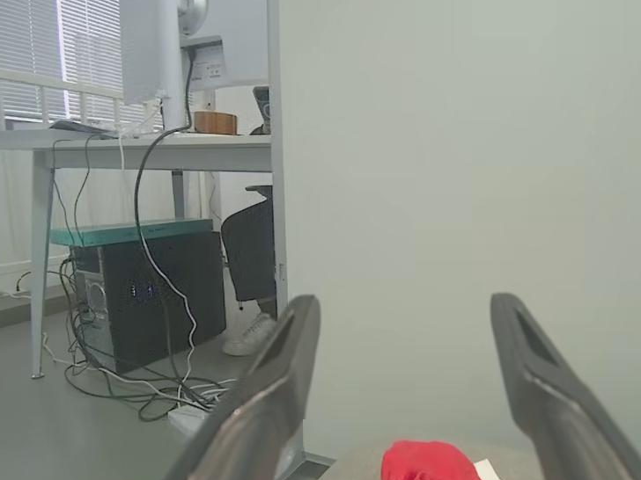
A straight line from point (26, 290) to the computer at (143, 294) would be 1.2 metres long.
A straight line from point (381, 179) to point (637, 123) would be 0.4 metres long.
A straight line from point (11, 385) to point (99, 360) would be 0.3 metres long.
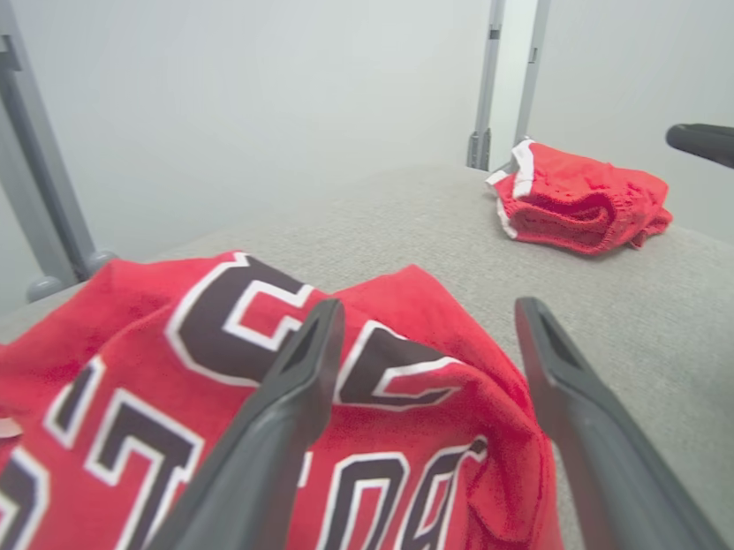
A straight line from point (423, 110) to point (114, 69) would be 0.6 metres long.
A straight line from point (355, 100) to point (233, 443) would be 0.9 metres long.
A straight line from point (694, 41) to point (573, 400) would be 1.1 metres long.
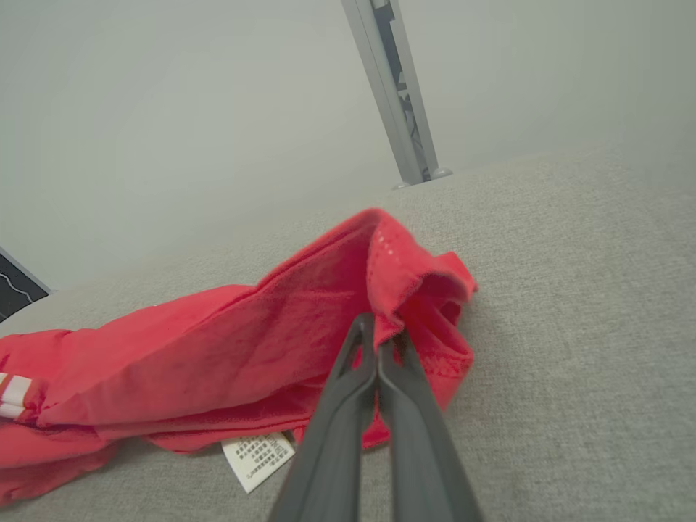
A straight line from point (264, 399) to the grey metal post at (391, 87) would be 0.5 metres long.
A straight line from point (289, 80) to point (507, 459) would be 0.6 metres long.
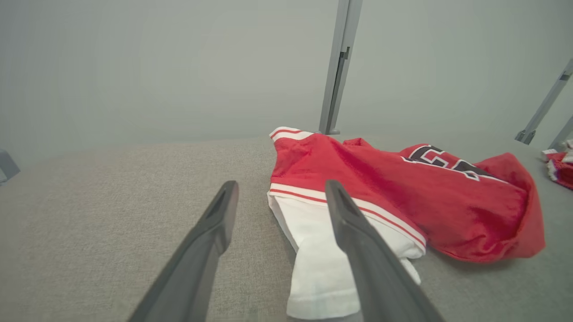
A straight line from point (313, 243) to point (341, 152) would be 0.1 metres long.
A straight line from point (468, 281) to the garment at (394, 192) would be 0.1 metres long.
